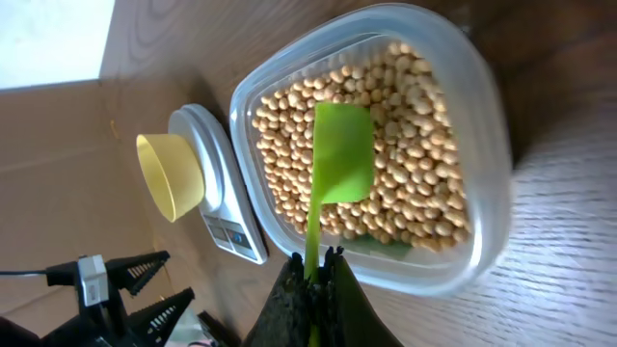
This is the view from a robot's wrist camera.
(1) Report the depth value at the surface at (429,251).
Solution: About 13.9 cm.
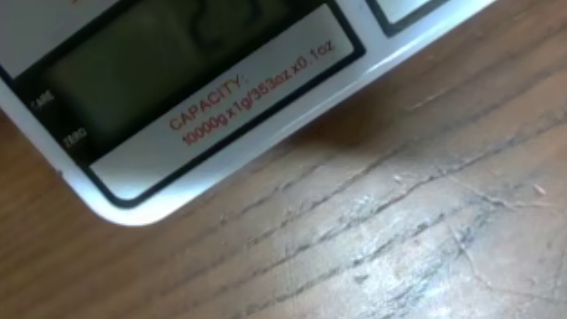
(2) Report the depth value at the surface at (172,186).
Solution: About 13.7 cm.
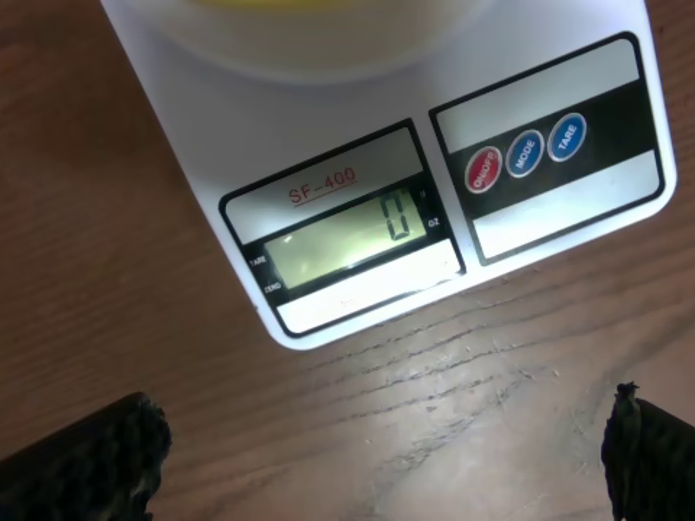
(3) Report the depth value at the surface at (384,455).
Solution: About 19.6 cm.
